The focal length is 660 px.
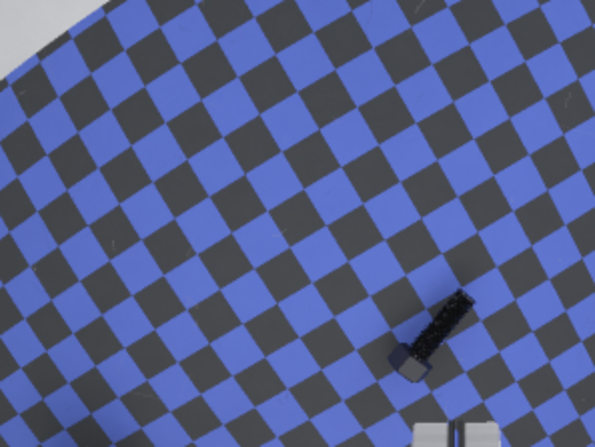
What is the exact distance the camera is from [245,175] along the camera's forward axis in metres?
0.21

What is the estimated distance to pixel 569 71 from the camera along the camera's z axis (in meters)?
0.20

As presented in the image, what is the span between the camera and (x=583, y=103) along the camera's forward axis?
0.643 feet

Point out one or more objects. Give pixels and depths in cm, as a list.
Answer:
- bolt (429, 339): 20.2 cm

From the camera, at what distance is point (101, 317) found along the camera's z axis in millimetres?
216

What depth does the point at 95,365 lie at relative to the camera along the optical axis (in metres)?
0.22

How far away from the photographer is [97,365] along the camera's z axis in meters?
0.22

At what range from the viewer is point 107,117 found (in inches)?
8.06
